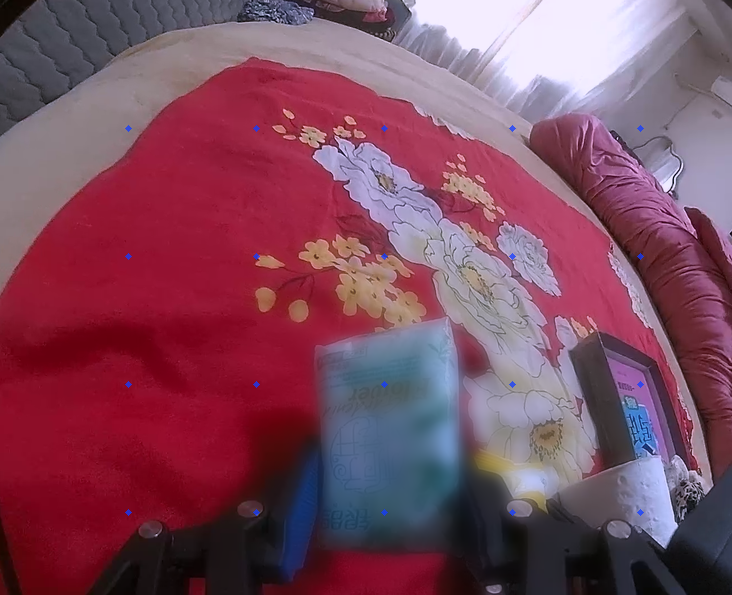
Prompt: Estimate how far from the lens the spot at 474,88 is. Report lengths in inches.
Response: From where the picture was taken, the spot at 474,88 is about 53.0 in away.

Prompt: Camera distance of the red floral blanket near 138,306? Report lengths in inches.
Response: From the lens, the red floral blanket near 138,306 is about 5.6 in away.

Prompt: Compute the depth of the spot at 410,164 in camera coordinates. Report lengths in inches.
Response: The camera is separated from the spot at 410,164 by 15.8 in.

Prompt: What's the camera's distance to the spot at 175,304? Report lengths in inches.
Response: The distance between the lens and the spot at 175,304 is 6.0 in.

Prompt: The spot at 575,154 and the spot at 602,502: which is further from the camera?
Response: Given the spot at 575,154 and the spot at 602,502, the farther one from the lens is the spot at 575,154.

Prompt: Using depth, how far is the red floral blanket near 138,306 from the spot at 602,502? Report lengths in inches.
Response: Between the red floral blanket near 138,306 and the spot at 602,502, the distance is 11.6 in.

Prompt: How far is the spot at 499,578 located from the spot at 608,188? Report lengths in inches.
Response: The real-world distance between the spot at 499,578 and the spot at 608,188 is approximately 46.6 in.

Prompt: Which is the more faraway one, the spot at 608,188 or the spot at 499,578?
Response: Of the spot at 608,188 and the spot at 499,578, the one farther from the camera is the spot at 608,188.

